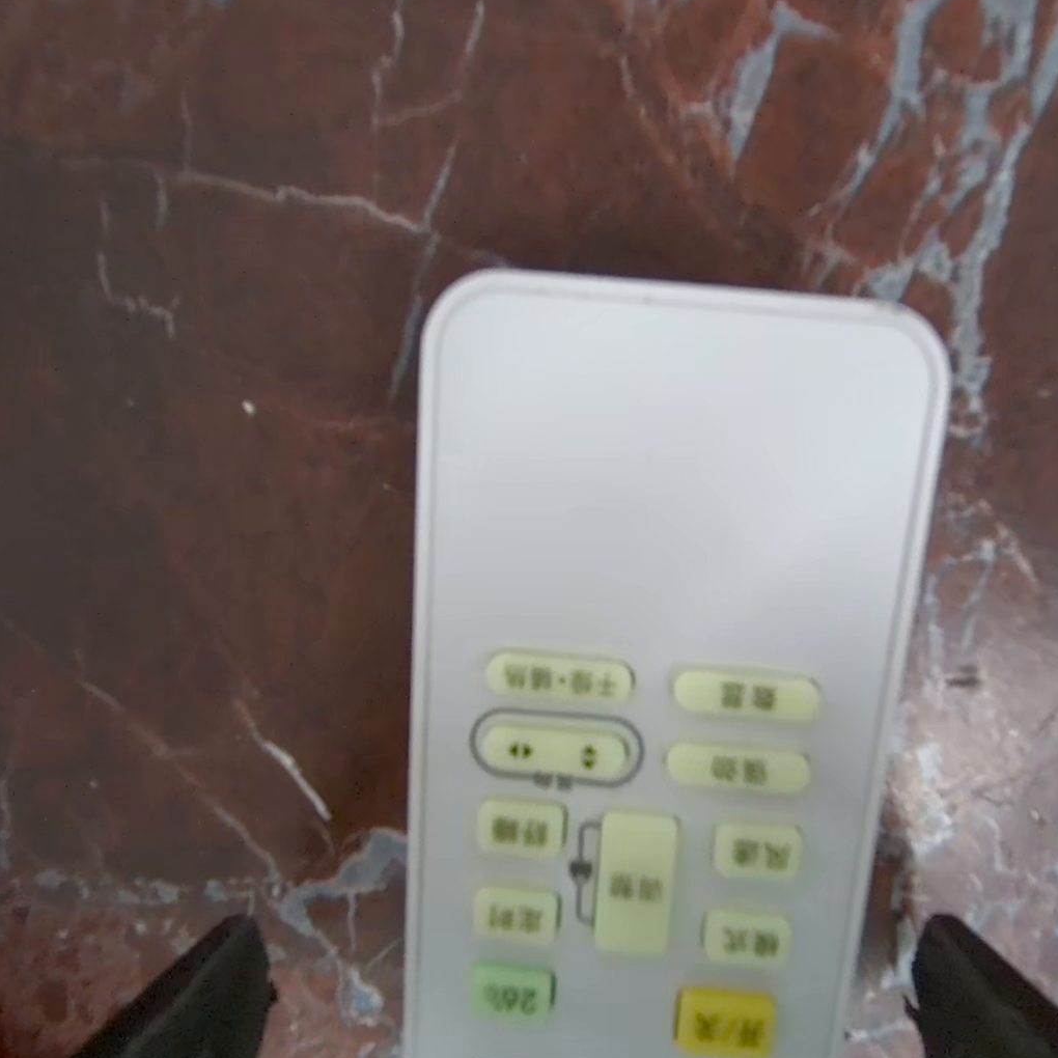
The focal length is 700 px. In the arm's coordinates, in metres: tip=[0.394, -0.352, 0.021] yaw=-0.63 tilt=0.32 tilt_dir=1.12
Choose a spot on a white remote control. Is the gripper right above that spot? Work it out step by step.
White remote control: at (676, 587)
Spot straight below the gripper: (585, 964)
Gap right in the picture ≈ 0.011 m
Gap up in the picture ≈ 0.050 m
Picture right, in the arm's axes = (cos(yaw), sin(yaw)) = (cos(-0.63), sin(-0.63)) = (0.808, -0.589)
Picture up, in the arm's axes = (-sin(yaw), cos(yaw)) = (0.589, 0.808)
Move = gap right × picture right + gap up × picture up = 0.011 × (0.808, -0.589) + 0.050 × (0.589, 0.808) = (0.038, 0.034) m
Goal = tip + move = (0.394, -0.352) + (0.038, 0.034) = (0.432, -0.318) m
Length of the move = √(0.038² + 0.034²) = 0.051 m
Lined up (within 0.02 m)? 0.051 ≥ 0.02, so no
